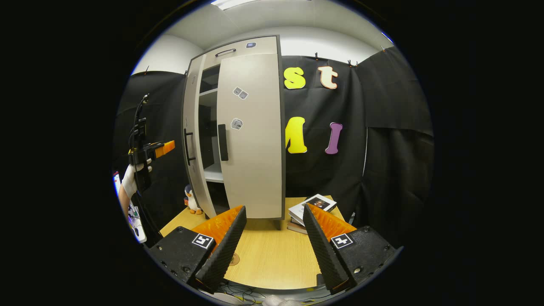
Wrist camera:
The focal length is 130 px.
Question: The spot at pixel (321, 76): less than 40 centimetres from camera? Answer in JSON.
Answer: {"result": false}

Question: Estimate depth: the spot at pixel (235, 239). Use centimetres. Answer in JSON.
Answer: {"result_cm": 9.6}

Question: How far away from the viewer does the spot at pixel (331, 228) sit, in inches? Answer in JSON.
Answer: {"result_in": 3.6}

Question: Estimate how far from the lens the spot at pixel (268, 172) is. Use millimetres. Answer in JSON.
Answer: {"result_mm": 470}

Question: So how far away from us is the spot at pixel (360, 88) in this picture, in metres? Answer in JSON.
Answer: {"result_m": 0.726}

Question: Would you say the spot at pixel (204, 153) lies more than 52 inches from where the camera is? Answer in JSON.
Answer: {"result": false}

